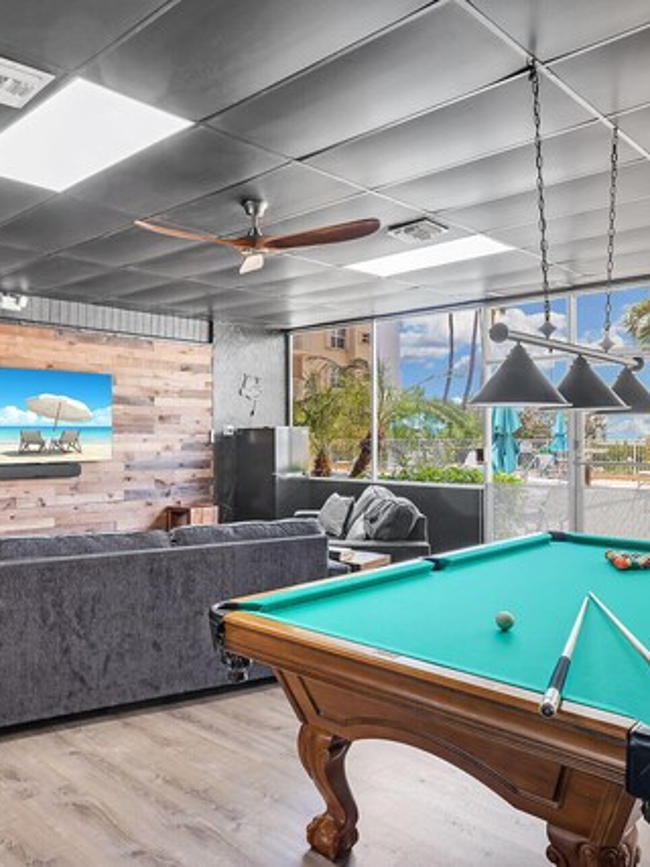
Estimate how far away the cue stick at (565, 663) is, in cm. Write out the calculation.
Endpoints: (587, 595), (546, 717)
True span ≈ 27.9 cm
Span in pixels = sqrt((587 - 546)^2 + (717 - 595)^2) = 129 px
Focal length ≈ 720 px
Distance = focal length * true span / span in pixels = 720 * 27.9 / 129 = 155.7 cm
